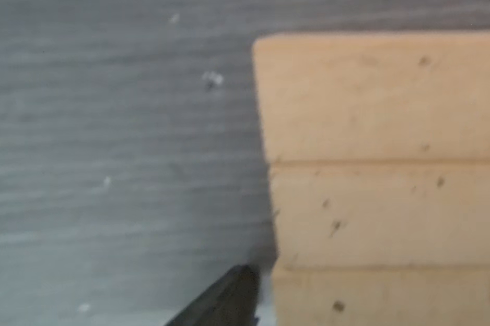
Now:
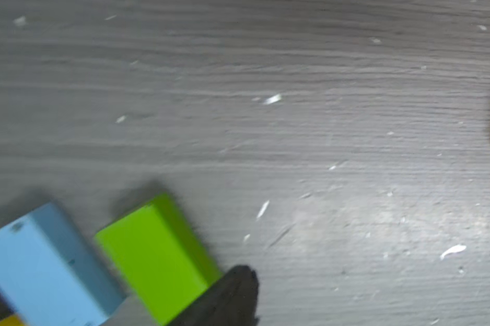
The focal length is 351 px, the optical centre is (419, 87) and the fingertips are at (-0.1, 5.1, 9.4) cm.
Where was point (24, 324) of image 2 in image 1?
out of view
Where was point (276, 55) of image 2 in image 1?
out of view
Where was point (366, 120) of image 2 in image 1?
[28, 290]
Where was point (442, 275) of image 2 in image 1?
out of view
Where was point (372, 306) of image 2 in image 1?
out of view
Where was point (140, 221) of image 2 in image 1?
out of view
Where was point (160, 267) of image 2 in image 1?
out of view
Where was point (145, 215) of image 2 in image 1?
out of view
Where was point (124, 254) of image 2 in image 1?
out of view
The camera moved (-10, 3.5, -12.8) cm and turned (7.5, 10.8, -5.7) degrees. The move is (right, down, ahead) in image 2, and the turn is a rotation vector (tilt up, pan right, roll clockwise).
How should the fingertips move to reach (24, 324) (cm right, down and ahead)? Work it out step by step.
Match in image 1: out of view, so can't triangulate
Depth by eye ≈ 16.5 cm
Right of the camera ≈ -18.6 cm
Down from the camera ≈ 10.4 cm
From the fingertips = (right, down, depth) - fingertips = (-18.6, 10.4, 16.5) - (-0.1, 5.1, 9.4) = (-18.5, 5.3, 7.1) cm
Between the fingers? no
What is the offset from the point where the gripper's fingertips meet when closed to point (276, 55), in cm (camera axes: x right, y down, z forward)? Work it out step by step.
Match in image 1: out of view, so can't triangulate
Depth by eye ≈ 18.4 cm
Right of the camera = (x - centre x) × depth / focal length = (276 - 419) × 18.4 / 351 = -7.5 cm
Down from the camera = (y - centre y) × depth / focal length = (55 - 87) × 18.4 / 351 = -1.7 cm
From the fingertips = (right, down, depth) - fingertips = (-7.5, -1.7, 18.4) - (-0.1, 5.1, 9.4) = (-7.4, -6.8, 9.0) cm
Between the fingers? no
